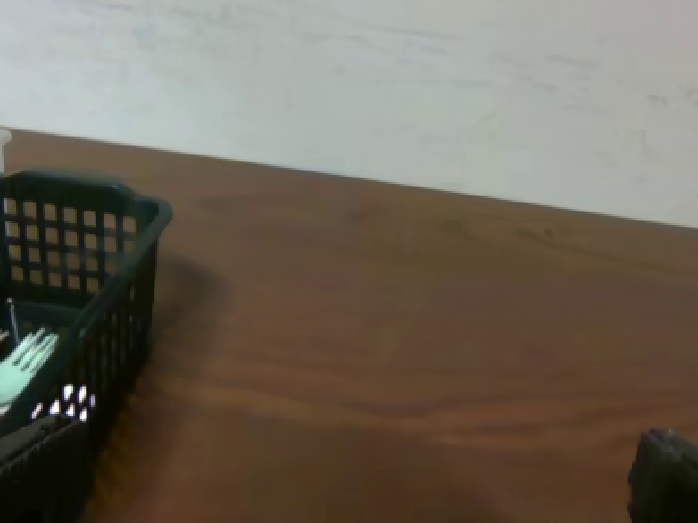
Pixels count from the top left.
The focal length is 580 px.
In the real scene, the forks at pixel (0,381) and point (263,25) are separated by 0.385 meters, point to point.
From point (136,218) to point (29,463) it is 0.276 meters.
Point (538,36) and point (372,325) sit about 0.327 meters from each other.
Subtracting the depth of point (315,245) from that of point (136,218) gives -0.151 meters.
